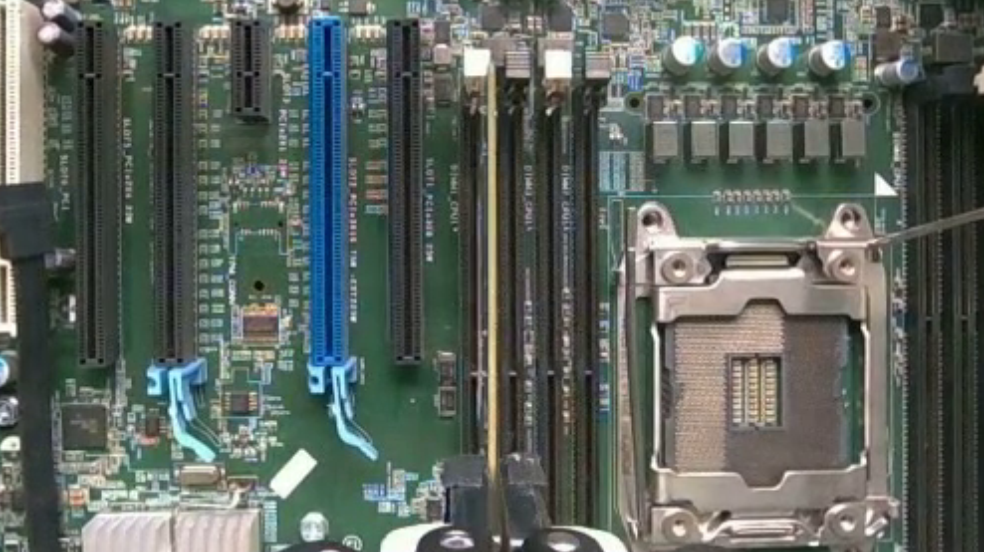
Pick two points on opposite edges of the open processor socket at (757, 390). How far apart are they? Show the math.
Physical size ≈ 8.4 cm
Endpoints: (757, 240), (757, 547)
Apparent size = 547 − 240 = 307 px
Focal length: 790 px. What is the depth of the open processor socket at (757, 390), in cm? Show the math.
Depth = focal length × physical size / apparent size = 790 × 8.4 / 307 = 21.6 cm
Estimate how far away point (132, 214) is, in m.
0.212
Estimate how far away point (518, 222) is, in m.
0.213
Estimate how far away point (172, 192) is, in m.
0.209
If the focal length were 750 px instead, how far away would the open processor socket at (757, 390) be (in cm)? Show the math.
Depth = focal length × physical size / apparent size = 750 × 8.4 / 307 = 20.5 cm
